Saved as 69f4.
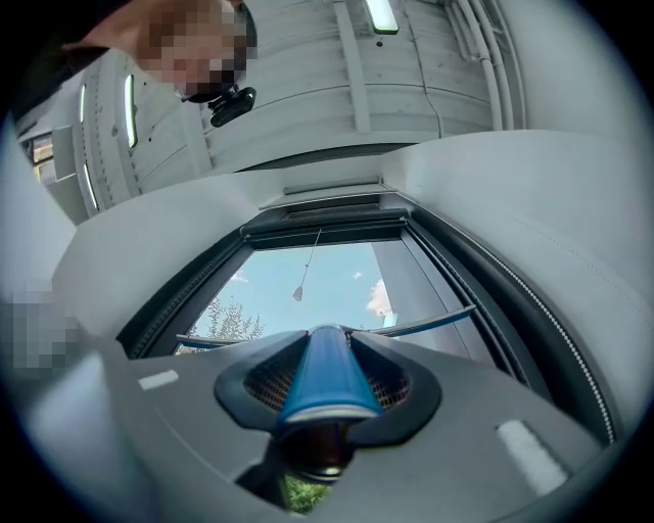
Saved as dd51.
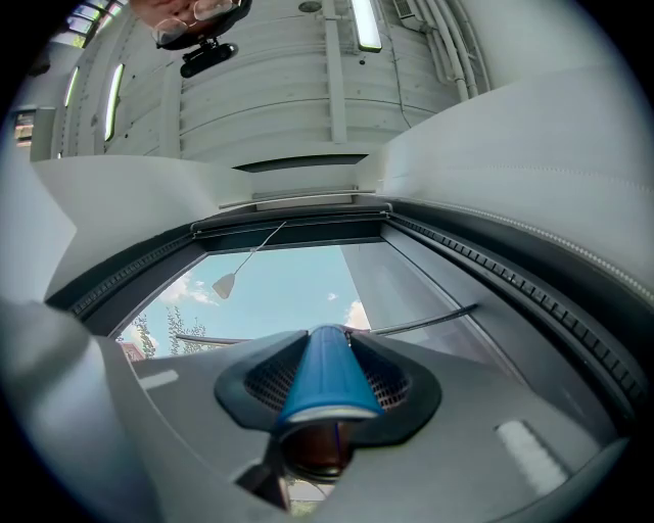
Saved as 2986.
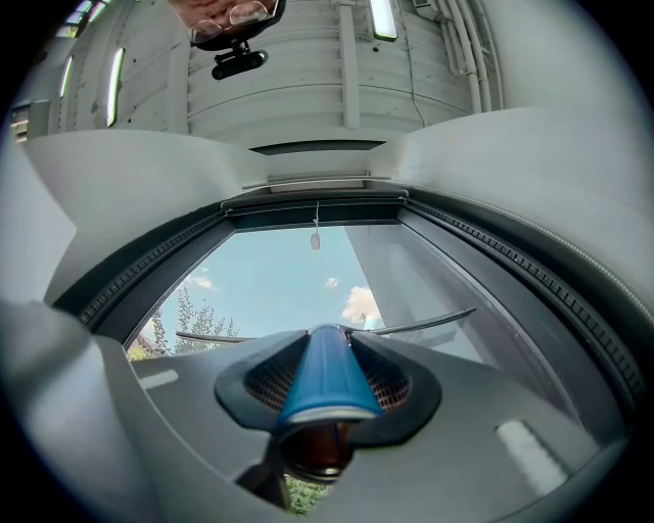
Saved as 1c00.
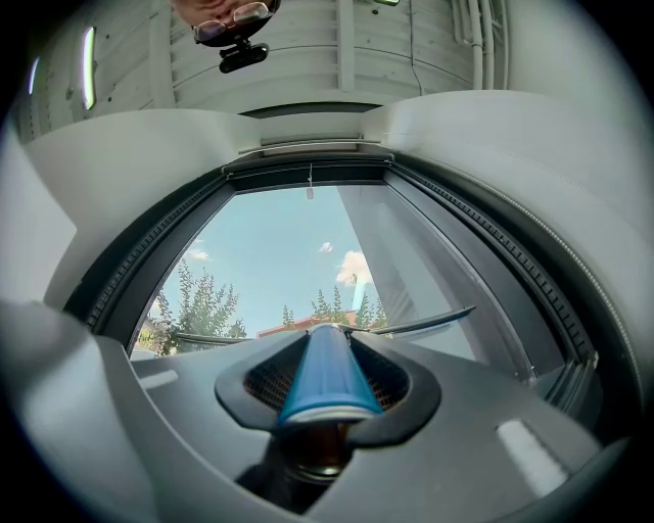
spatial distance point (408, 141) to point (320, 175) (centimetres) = 38.2
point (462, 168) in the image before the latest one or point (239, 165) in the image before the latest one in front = point (462, 168) in the image before the latest one
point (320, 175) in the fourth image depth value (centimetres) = 56.4
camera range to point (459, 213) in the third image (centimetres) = 31.3
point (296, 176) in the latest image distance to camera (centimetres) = 55.4
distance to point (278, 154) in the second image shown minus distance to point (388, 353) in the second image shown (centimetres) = 99.5
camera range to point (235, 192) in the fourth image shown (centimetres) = 57.1
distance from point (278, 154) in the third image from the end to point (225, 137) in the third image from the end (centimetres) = 69.3
